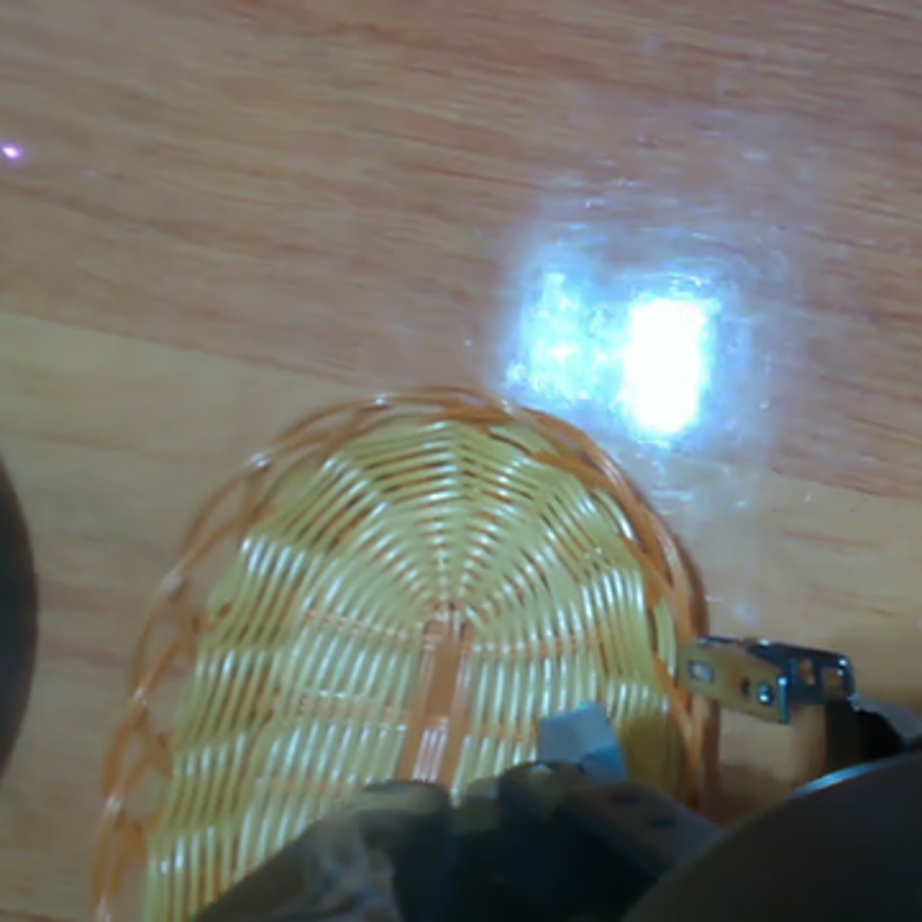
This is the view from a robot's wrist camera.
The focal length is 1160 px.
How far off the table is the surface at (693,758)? 33 millimeters
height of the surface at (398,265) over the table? 0 millimeters
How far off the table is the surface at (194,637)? 31 millimeters
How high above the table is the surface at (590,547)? 21 millimeters
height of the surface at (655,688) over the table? 27 millimeters
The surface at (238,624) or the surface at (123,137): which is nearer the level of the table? the surface at (123,137)
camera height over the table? 317 millimeters
